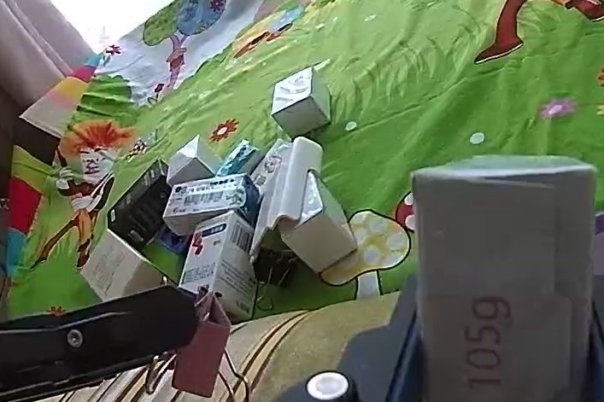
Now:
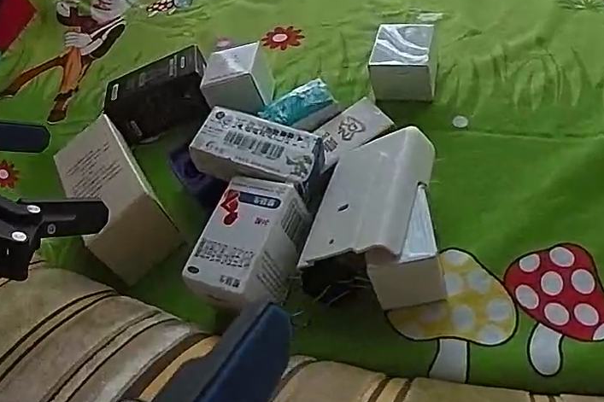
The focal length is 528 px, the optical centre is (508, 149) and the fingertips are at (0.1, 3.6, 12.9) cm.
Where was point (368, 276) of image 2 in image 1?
[288, 245]
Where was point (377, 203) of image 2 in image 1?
[279, 192]
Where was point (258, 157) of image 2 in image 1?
[207, 203]
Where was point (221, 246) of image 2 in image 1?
[195, 270]
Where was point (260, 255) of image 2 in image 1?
[219, 263]
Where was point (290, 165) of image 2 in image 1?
[229, 199]
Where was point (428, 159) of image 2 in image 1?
[316, 153]
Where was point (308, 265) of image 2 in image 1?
[254, 259]
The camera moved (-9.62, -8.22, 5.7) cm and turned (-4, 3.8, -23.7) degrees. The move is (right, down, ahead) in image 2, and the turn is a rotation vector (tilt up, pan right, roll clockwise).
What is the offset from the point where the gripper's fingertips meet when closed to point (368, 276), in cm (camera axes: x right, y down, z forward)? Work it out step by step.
Same point in image 1: (288, 245)
Lens distortion: significant, but it mostly cancels in the depth
Corrected for the turn = (288, 245) rotated by (4, -3.8, 23.7) degrees = (234, 105)
Disparity in y = 105 - 276 = -171 px
Pixels from centre = 105 - 149 = -44 px
Depth = (focal length * move down - pixels from centre * move ahead) / disparity = (528 * (-8.22) - (-44) * 5.7) / (-171) = (-4340.16 - (-250.8)) / (-171) = -4089.36 / (-171) = 23.9 cm
Right of the camera: about -6.6 cm
Down from the camera: about 6.0 cm
Offset = (right, down, depth) - fingertips = (-6.6, 6.0, 23.9) - (0.1, 3.6, 12.9) = (-6.7, 2.4, 11.0) cm
Would closing now pinch that exact spot? no
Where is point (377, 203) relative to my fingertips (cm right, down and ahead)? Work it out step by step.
Same point in image 1: (279, 192)
Lens distortion: significant, but it mostly cancels in the depth
Corrected for the turn = (279, 192) rotated by (4, -3.8, 23.7) degrees = (246, 51)
Disparity in y = 51 - 203 = -152 px
Pixels from centre = 51 - 149 = -98 px
Depth = (focal length * move down - pixels from centre * move ahead) / disparity = (528 * (-8.22) - (-98) * 5.7) / (-152) = (-4340.16 - (-558.6)) / (-152) = -3781.56 / (-152) = 24.9 cm
Right of the camera = (x - centre x) * depth / focal length = (377 - 508) * 24.9 / 528 = -6.2 cm
Down from the camera = (y - centre y) * depth / focal length = (203 - 149) * 24.9 / 528 = 2.5 cm
Offset = (right, down, depth) - fingertips = (-6.2, 2.5, 24.9) - (0.1, 3.6, 12.9) = (-6.3, -1.1, 12.0) cm
Would closing now pinch that exact spot? no
